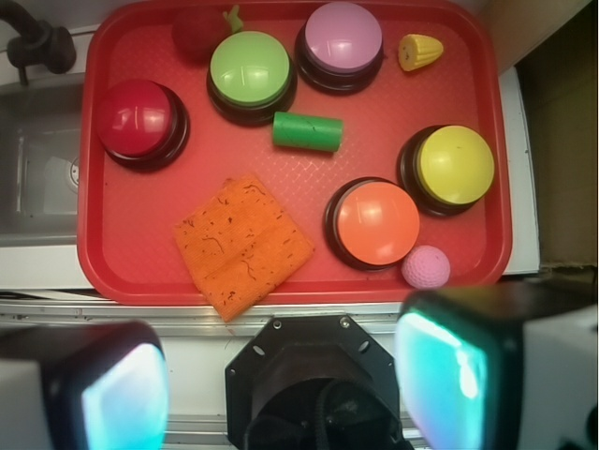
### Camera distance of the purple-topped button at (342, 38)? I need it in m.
0.276 m

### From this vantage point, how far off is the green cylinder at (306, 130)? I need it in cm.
27.7 cm

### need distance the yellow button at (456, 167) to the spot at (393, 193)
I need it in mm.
60 mm

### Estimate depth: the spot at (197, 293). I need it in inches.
11.0 in

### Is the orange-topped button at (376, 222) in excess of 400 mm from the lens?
nope

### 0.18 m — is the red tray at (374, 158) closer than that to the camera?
nope

